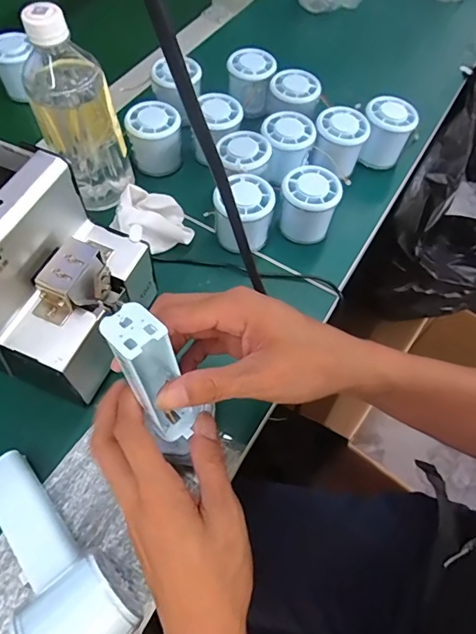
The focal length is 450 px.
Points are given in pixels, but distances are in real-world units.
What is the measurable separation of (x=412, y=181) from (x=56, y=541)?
601 millimetres

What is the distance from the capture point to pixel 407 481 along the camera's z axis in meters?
0.718

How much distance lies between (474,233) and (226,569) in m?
0.625

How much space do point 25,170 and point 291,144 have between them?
25.6 cm

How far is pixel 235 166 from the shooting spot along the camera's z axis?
42.9cm

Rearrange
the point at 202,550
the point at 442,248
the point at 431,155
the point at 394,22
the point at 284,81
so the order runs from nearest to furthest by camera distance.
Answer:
the point at 202,550 < the point at 284,81 < the point at 431,155 < the point at 442,248 < the point at 394,22

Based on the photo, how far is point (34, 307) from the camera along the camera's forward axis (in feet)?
1.087

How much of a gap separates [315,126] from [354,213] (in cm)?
14.0

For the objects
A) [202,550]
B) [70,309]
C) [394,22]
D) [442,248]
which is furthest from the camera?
[394,22]

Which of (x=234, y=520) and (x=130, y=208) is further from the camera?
(x=130, y=208)

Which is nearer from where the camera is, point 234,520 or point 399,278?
point 234,520

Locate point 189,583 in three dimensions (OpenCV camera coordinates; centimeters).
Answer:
(-2.8, 15.2, 25.9)

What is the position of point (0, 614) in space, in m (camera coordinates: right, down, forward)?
(-0.159, 0.199, 0.307)

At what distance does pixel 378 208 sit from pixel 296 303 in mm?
209

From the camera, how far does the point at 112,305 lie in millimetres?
350

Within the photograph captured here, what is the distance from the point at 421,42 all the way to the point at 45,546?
0.983 m

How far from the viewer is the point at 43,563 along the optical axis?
292 mm

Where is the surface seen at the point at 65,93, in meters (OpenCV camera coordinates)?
(-0.144, -0.186, 0.373)

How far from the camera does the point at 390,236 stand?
25.98 inches

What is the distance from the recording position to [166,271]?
44.0 cm

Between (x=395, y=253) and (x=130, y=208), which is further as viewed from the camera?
(x=395, y=253)

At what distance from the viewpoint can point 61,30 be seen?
325 millimetres

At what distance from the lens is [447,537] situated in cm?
44.3
